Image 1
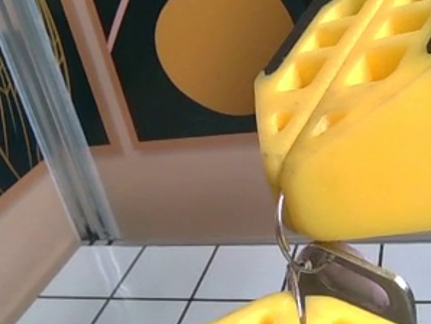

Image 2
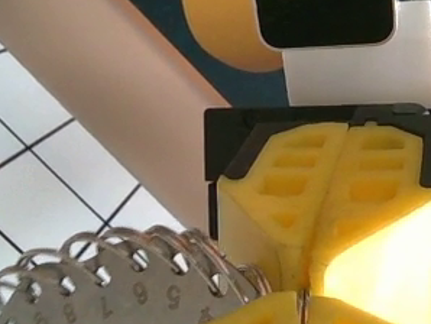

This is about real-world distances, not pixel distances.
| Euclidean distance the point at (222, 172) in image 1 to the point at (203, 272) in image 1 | 5.8 inches |
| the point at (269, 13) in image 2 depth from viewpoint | 6.7 inches |
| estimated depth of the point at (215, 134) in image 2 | 7.3 inches |
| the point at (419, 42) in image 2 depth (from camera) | 6.7 inches |
